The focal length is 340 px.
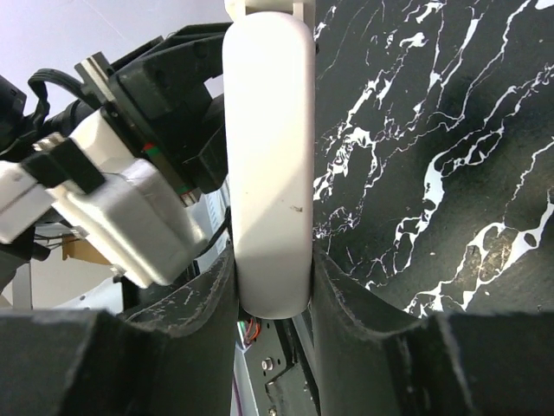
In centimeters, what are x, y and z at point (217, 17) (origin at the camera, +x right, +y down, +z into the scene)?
(-8.3, -25.8, 44.7)

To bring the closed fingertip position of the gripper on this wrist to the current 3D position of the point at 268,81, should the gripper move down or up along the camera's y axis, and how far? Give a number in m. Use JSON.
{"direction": "up", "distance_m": 0.061}

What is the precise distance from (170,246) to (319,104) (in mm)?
250

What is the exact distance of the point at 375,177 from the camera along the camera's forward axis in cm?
26.4

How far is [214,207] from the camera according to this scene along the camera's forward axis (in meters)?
0.565

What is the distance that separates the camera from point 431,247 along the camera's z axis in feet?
0.723

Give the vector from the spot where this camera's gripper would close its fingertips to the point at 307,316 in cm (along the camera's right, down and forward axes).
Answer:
(2.9, 8.7, 19.4)

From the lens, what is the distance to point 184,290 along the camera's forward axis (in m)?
0.093

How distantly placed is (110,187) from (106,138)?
0.049 m

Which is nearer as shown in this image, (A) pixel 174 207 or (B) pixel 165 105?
(A) pixel 174 207

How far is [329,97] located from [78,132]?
228 millimetres

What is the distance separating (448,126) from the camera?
0.695ft

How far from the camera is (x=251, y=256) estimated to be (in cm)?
12.4

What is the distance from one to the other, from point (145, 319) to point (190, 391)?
0.060 feet

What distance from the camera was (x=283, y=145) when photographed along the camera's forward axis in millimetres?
113

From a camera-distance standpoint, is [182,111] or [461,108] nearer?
[182,111]

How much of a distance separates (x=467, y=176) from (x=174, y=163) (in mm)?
167

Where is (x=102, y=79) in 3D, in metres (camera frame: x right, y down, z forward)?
(-0.075, -0.055, 0.141)

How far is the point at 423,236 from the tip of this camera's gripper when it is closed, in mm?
123

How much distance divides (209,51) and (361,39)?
165 mm

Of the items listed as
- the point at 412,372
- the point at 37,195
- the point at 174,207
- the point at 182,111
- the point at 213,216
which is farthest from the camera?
the point at 213,216

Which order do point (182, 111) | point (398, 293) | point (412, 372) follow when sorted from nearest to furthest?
point (412, 372) < point (182, 111) < point (398, 293)

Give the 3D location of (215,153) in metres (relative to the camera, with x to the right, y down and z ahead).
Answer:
(-0.032, -0.029, 0.169)

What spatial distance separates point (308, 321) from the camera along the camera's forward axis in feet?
1.123

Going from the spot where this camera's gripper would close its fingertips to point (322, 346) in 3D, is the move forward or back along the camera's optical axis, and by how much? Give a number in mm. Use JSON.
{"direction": "back", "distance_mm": 35}

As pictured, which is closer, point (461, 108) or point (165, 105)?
point (165, 105)

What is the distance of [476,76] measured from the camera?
0.648 ft
